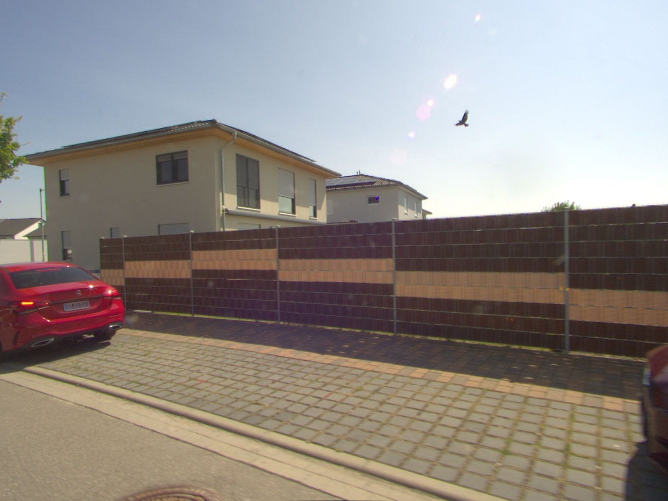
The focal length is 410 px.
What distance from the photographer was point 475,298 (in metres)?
6.07

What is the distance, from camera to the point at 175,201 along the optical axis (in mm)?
16438

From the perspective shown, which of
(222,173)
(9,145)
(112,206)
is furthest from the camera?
(112,206)

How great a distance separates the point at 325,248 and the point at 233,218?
32.3ft

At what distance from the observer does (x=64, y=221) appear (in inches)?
754

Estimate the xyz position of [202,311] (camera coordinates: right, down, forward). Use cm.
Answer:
(-297, 134, 928)

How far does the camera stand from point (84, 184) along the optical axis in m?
18.5

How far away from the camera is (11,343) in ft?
19.3

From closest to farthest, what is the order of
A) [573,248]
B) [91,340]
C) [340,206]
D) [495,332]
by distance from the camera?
1. [573,248]
2. [495,332]
3. [91,340]
4. [340,206]

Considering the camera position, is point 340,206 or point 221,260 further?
point 340,206

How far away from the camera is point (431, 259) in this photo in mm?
6433

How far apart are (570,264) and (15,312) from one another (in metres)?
7.76

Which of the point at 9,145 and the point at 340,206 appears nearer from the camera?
the point at 9,145

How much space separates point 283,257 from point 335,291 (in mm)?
1332

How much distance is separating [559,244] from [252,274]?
5.64 meters

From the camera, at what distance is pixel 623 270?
507cm

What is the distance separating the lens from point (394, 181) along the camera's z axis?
102 feet

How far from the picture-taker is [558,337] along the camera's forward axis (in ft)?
19.6

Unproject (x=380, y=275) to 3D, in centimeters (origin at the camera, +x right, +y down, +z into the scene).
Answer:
(79, 41, 694)

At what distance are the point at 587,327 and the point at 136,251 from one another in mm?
9849

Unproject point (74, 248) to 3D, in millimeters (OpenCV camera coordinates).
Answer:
(-11872, -86, 18878)

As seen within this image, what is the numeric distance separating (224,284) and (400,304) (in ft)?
13.5

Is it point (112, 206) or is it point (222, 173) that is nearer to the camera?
point (222, 173)
